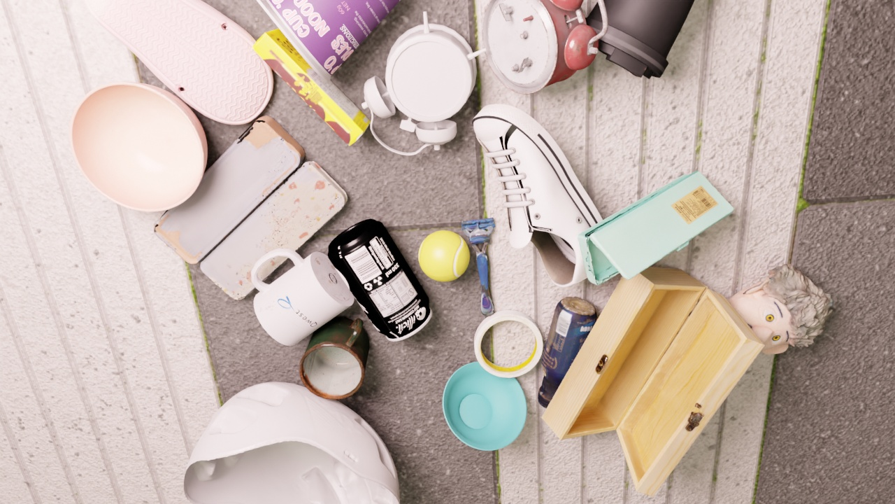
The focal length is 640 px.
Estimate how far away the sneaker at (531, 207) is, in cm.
75.6
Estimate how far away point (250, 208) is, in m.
0.791
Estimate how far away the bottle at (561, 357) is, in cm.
87.4
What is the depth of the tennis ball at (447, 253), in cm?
81.4
